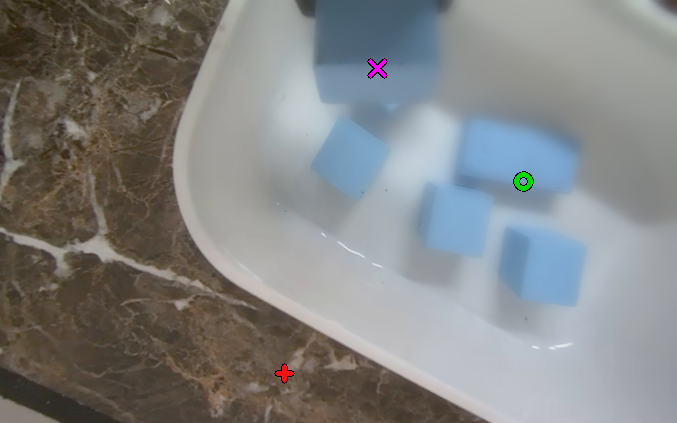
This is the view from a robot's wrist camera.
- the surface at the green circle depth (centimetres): 16.8
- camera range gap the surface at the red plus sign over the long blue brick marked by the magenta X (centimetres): 15.0
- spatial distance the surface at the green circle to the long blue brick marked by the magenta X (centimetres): 13.3
